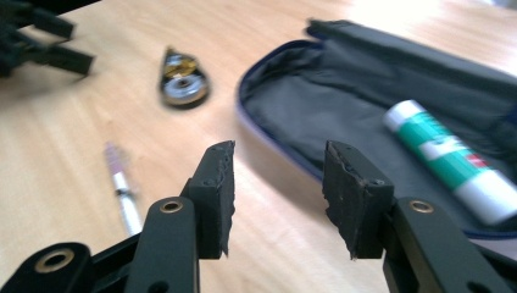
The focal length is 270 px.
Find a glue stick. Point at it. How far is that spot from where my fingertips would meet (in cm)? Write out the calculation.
Where the fingertips would meet: pixel (278, 166), depth ≈ 11.2 cm
Glue stick: pixel (450, 161), depth ≈ 17.1 cm
Forward = object depth - fingertip depth = 17.1 - 11.2 = 5.9 cm
Right of the fingertips ≈ 11.7 cm
Down from the fingertips ≈ 0.1 cm
Straight-line distance = sqrt(forward^2 + right^2 + down^2) = sqrt(5.9^2 + 11.7^2 + 0.1^2) = 13.1 cm
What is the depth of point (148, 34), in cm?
34.0
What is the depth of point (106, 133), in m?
0.236
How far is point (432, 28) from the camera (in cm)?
32.7
